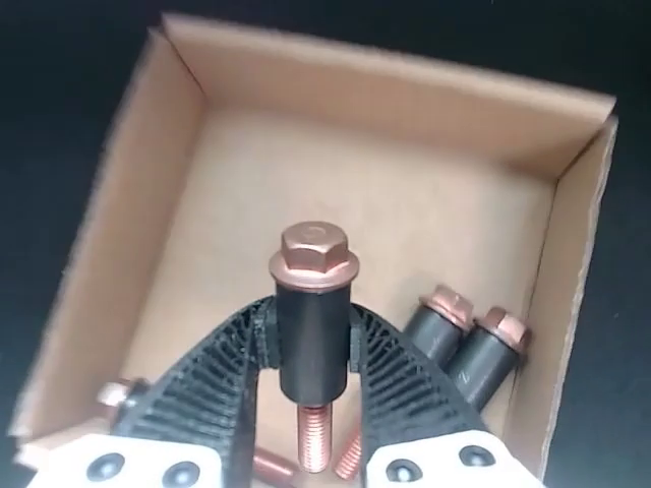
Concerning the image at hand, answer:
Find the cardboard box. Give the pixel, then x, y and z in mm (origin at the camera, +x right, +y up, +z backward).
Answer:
(397,214), at (32, 10, -193)

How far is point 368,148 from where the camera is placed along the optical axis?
0.203 m

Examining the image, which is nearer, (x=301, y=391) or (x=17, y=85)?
(x=301, y=391)

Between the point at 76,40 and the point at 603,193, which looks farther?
the point at 76,40

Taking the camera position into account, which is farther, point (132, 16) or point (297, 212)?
point (132, 16)

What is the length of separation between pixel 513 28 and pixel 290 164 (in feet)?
0.382

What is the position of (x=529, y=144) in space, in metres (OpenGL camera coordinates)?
(0.081, 0.036, -0.180)

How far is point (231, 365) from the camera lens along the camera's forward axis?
0.324 feet

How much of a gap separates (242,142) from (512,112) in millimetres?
117

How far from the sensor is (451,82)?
16.5 cm

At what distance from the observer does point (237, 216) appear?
206mm

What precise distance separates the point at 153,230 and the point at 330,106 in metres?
0.095

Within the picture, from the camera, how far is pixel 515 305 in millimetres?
179

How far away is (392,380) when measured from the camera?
0.312 ft

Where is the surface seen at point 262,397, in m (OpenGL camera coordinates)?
(-0.024, -0.065, -0.189)

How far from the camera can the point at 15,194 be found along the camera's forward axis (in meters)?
0.232

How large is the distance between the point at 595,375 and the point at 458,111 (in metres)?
0.111

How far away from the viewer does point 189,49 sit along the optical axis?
193 mm
